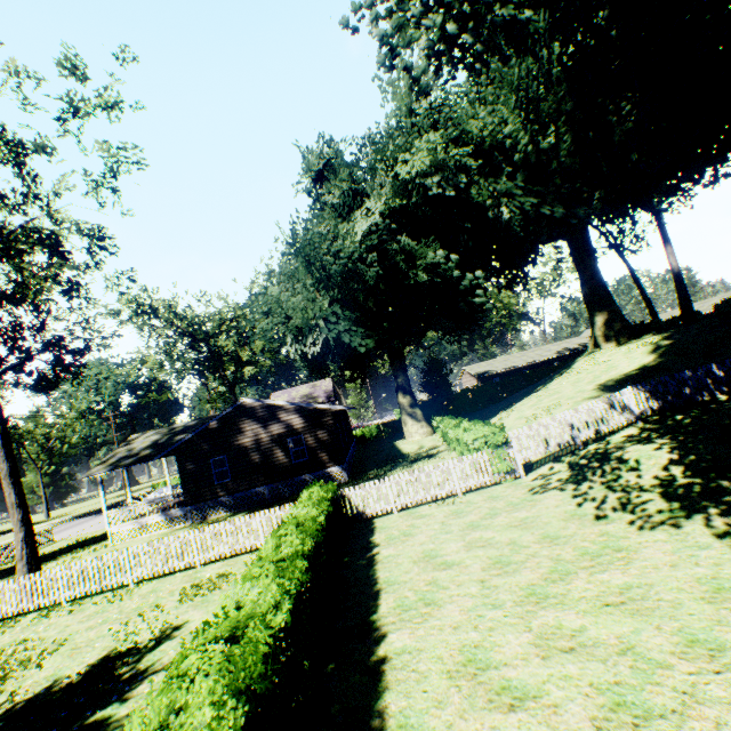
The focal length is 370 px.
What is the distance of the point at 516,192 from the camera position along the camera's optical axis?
960 inches

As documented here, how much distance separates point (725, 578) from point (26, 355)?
978 inches

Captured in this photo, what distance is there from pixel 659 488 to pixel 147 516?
84.7ft

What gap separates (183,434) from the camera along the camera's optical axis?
2562 cm

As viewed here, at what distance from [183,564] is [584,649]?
13305mm

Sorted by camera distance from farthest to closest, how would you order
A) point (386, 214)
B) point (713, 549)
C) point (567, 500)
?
1. point (386, 214)
2. point (567, 500)
3. point (713, 549)

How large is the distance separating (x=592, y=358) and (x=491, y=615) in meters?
26.5

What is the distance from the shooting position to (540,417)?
1956 cm

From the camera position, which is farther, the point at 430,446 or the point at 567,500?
the point at 430,446

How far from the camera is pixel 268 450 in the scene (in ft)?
76.1

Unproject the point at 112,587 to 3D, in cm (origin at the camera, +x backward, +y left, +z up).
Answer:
(-1395, 966, -848)

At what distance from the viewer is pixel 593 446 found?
14008mm

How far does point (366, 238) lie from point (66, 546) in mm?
30664

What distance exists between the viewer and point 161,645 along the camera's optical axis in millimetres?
8484

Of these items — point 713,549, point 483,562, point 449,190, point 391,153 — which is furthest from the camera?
point 391,153

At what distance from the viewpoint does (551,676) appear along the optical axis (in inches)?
192

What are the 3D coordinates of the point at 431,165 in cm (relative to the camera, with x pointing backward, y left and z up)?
(-2244, -403, 1231)

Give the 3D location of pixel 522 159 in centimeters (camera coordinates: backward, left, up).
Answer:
(-2338, -1004, 1318)

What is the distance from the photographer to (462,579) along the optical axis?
7.88m

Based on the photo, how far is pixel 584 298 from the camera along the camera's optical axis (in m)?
29.6

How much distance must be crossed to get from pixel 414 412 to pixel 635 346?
16.8m

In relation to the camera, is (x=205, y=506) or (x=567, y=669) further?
(x=205, y=506)

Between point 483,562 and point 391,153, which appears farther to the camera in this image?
point 391,153
